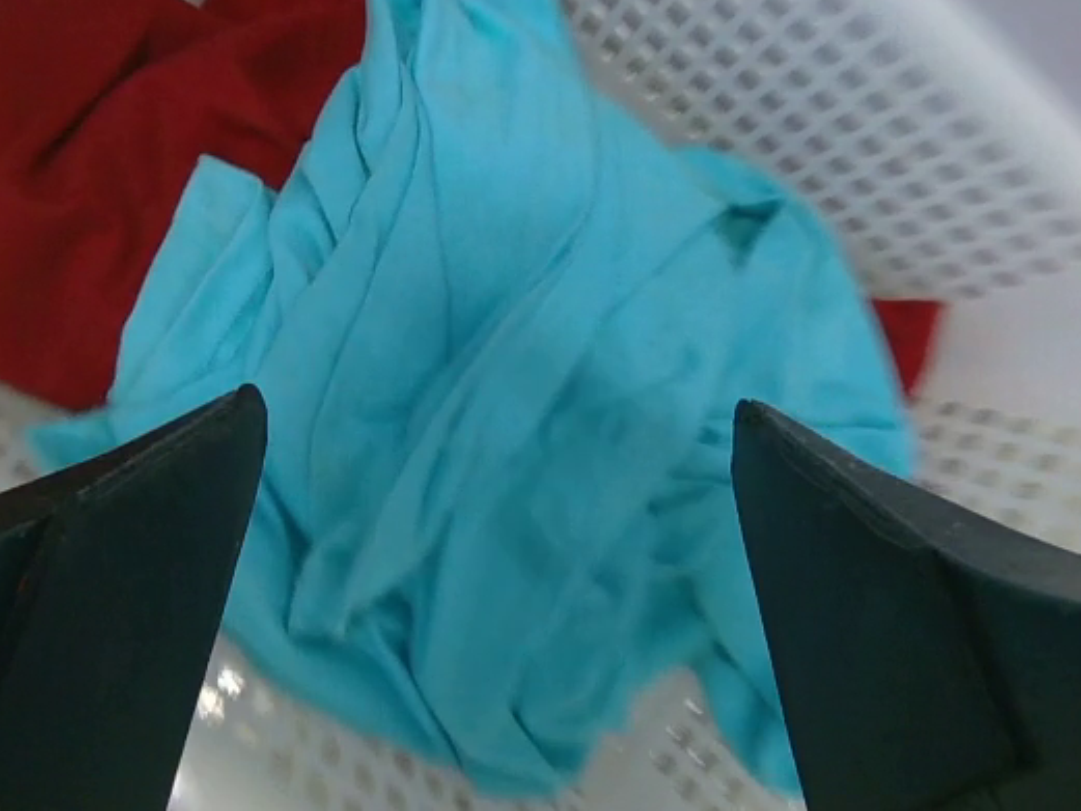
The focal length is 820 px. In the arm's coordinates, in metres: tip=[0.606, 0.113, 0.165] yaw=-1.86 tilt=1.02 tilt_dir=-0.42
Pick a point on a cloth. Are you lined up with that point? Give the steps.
Cloth: pixel (501, 312)
Where the gripper would land if lowered straight down: (451, 415)
Gap right in the picture ~ 0.014 m
Gap up in the picture ~ 0.029 m
Picture right, in the arm's axes = (cos(yaw), sin(yaw)) = (cos(-1.86), sin(-1.86)) = (-0.285, -0.958)
Picture up, in the arm's axes = (-sin(yaw), cos(yaw)) = (0.958, -0.285)
Move = gap right * picture right + gap up * picture up = 0.014 * (-0.285, -0.958) + 0.029 * (0.958, -0.285) = (0.024, -0.022) m
Target = tip + move = (0.606, 0.113) + (0.024, -0.022) = (0.630, 0.091) m
Length of the move = sqrt(0.024**2 + (-0.022)**2) = 0.033 m
Lined up (within 0.02 m)? 0.033 >= 0.02, so no
